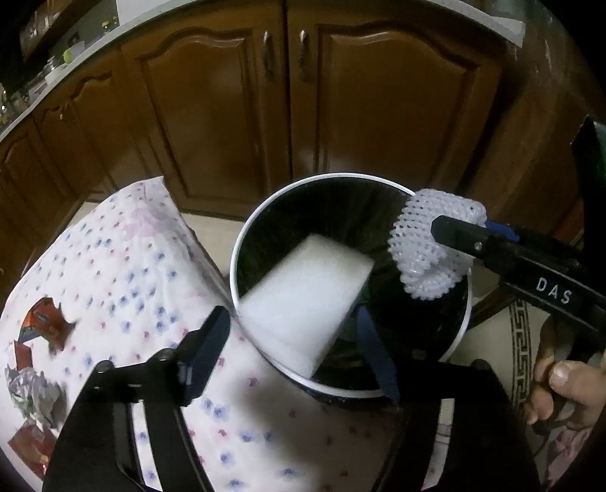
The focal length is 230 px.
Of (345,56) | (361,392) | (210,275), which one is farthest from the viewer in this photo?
(345,56)

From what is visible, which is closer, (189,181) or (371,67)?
(371,67)

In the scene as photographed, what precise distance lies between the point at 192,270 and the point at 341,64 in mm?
450

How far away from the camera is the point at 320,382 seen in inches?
4.97

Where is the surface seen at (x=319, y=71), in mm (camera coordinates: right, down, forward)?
(54, -358, 370)

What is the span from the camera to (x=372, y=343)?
9.0cm

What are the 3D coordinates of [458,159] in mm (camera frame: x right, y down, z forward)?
(403, -219, 432)

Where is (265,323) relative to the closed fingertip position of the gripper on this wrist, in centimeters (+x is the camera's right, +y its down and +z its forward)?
(-1.7, 1.2, 1.3)

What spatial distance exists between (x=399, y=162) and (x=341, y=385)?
1.741 feet

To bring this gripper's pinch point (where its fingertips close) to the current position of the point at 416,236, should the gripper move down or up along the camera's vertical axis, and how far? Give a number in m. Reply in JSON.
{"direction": "up", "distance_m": 0.044}

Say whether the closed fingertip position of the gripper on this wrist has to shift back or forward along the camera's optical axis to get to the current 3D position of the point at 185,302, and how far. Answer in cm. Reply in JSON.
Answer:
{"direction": "forward", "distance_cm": 4.7}

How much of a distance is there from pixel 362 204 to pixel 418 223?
97 millimetres

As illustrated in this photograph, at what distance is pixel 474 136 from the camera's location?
0.366 metres

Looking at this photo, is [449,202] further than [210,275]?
No

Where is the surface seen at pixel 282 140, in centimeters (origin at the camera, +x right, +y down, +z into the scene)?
(-2.5, -26.6, 53.1)

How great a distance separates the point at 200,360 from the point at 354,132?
53.0 centimetres

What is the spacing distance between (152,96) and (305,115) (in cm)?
42.9

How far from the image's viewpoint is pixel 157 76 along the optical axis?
1.311 feet

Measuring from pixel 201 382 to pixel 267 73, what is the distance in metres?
0.522

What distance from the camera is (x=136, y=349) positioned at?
6.01 inches

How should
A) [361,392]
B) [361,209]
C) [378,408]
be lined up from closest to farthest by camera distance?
[361,392] → [378,408] → [361,209]

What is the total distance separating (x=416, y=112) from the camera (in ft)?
1.258

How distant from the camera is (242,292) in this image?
0.541 feet

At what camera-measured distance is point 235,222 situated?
873 millimetres

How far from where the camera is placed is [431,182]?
1.697 feet

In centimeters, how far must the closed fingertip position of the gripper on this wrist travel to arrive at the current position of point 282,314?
1.7
